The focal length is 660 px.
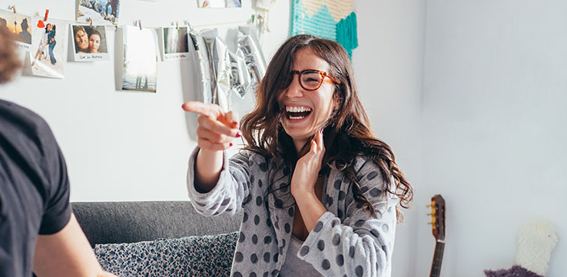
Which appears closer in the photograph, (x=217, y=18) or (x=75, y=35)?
(x=75, y=35)

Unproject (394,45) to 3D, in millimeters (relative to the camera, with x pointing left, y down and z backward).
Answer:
(-586, -493, -3507)

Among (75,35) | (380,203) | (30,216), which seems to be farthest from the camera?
(75,35)

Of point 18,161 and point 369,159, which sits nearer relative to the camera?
point 18,161

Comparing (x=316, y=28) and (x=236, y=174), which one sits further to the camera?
(x=316, y=28)

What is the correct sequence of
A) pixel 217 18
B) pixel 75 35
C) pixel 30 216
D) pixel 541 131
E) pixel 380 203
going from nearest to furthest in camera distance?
pixel 30 216 < pixel 380 203 < pixel 75 35 < pixel 217 18 < pixel 541 131

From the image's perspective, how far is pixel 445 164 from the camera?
3526 millimetres

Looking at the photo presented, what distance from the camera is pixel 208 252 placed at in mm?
1975

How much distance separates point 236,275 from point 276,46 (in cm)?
143

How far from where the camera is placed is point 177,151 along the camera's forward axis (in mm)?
2525

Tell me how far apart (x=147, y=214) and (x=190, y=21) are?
840 millimetres

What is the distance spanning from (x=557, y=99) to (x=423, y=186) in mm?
846

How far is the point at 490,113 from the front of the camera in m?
3.35

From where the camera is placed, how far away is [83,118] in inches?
87.9

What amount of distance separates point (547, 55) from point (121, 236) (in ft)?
7.26

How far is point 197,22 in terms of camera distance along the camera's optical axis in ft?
8.46

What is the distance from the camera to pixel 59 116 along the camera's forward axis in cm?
216

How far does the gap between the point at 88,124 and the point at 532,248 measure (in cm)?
205

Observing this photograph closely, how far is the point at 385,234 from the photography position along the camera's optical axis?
1.56m

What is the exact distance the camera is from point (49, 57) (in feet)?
7.01

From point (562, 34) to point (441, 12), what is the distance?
700 millimetres

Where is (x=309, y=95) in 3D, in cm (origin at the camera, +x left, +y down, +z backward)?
(-7, -11, -174)

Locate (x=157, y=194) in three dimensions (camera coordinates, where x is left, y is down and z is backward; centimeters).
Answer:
(47, 21, -247)
